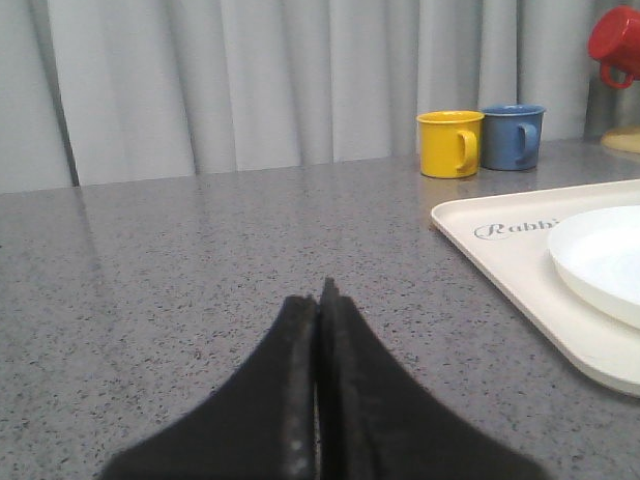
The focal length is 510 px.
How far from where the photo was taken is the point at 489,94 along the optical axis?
0.70 metres

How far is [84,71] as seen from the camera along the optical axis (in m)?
0.62

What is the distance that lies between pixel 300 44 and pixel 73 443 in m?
0.55

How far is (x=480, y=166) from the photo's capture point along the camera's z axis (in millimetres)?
626

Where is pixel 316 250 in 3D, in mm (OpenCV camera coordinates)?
(-3, 9, 422)

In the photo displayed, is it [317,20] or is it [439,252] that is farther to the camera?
[317,20]

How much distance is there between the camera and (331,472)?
85mm

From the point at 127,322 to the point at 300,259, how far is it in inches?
5.37

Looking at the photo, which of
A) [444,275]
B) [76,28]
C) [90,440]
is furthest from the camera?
[76,28]

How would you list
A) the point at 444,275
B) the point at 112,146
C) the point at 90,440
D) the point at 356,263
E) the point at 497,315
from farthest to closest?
the point at 112,146 > the point at 356,263 > the point at 444,275 > the point at 497,315 > the point at 90,440

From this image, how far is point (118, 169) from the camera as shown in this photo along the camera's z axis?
2.208ft

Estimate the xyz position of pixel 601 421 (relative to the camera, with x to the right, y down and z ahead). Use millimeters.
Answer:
(121, 78, 224)

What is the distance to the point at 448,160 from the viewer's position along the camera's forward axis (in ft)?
1.90

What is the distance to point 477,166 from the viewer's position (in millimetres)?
599

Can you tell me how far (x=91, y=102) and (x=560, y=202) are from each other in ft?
1.81

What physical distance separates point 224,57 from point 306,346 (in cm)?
61.8

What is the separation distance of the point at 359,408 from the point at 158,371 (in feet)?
0.77

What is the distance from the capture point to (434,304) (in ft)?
1.07

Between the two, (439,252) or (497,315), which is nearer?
(497,315)

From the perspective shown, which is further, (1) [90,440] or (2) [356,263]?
(2) [356,263]

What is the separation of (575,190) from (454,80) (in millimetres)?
273

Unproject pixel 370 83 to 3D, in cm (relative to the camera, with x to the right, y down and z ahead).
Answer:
(6.7, -20.9, 67.0)

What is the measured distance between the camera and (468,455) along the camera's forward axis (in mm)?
62
